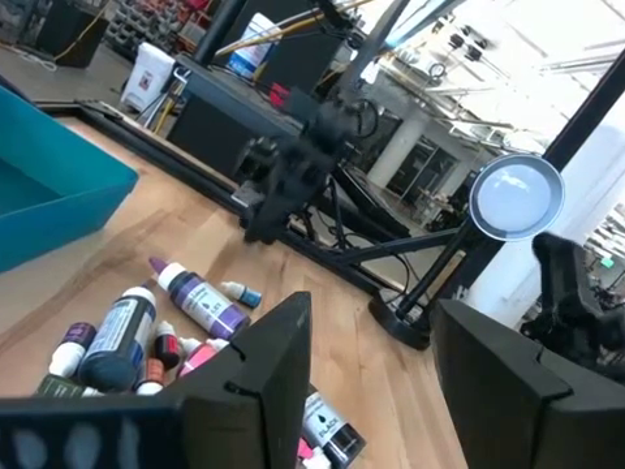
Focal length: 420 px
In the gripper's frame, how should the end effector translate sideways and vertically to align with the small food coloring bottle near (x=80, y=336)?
17.4 centimetres left, then 9.4 centimetres down
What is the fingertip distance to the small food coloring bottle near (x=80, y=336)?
23.8 centimetres
